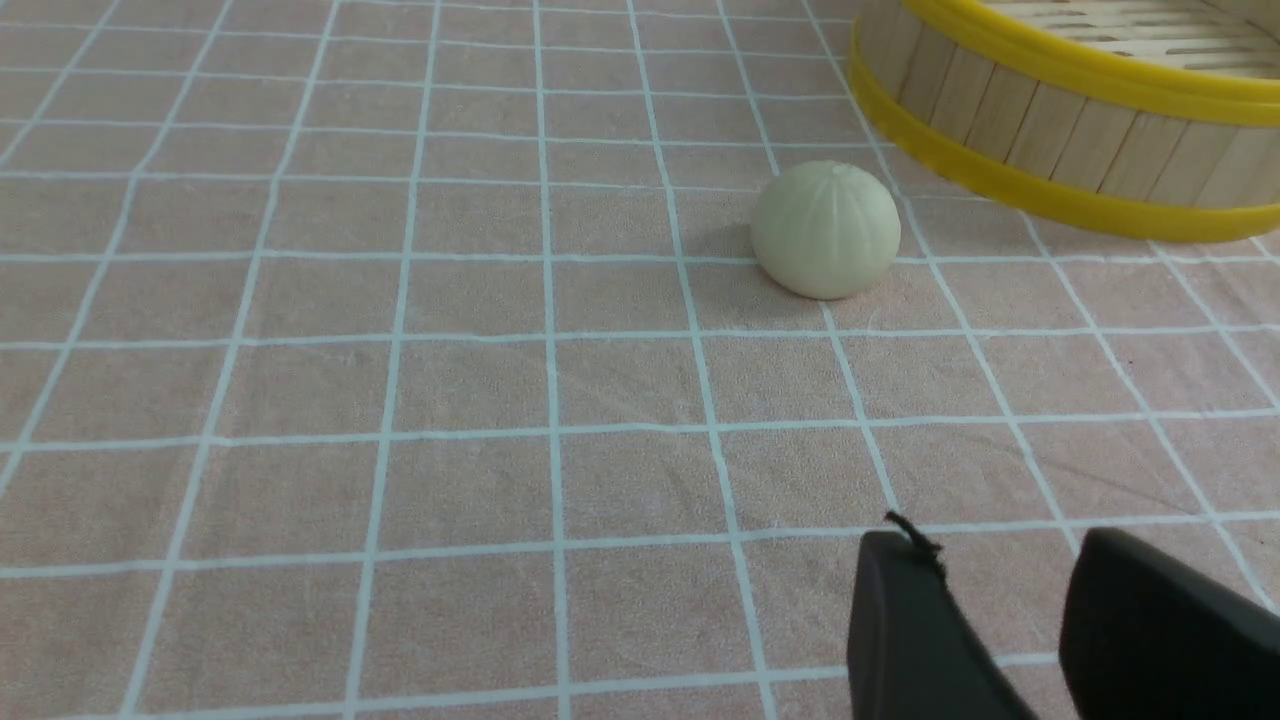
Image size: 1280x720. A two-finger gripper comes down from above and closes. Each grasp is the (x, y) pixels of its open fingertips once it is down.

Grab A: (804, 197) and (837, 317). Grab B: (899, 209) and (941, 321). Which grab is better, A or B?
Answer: A

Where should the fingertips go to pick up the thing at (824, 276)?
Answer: [[724, 242], [913, 261]]

